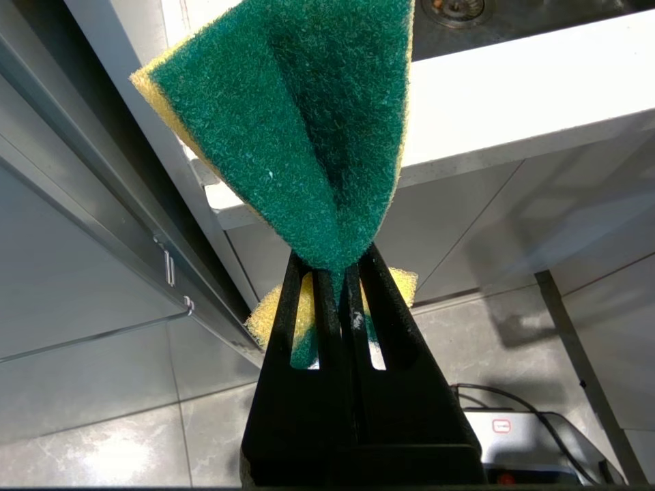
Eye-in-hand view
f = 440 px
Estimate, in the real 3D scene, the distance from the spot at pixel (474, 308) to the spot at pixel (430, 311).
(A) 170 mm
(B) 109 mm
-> B
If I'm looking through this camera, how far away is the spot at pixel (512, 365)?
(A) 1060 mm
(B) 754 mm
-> A
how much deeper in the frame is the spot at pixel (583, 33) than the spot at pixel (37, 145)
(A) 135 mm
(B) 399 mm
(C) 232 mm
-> C
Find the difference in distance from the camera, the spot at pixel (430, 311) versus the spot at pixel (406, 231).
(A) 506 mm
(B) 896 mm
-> A
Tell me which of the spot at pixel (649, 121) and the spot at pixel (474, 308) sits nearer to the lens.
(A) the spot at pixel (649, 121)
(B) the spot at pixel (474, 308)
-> A
